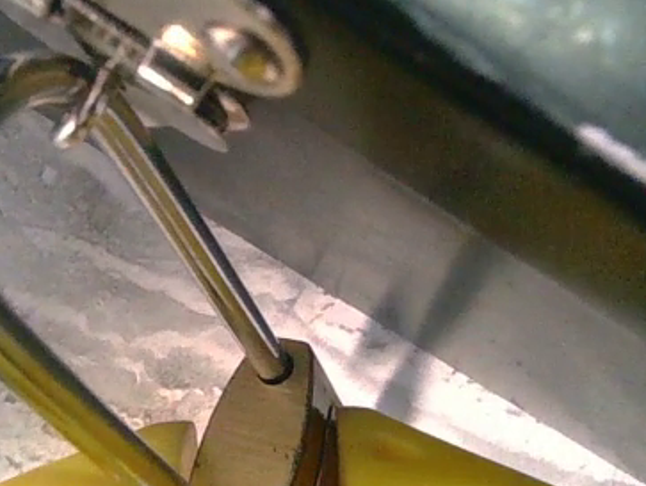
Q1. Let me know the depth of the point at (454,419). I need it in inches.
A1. 4.9 inches

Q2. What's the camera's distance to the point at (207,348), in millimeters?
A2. 112 millimeters

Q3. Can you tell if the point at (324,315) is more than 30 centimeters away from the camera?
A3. No

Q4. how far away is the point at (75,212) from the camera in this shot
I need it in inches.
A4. 4.2 inches

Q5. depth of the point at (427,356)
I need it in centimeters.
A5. 12.3 centimeters

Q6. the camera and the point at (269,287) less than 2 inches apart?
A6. No

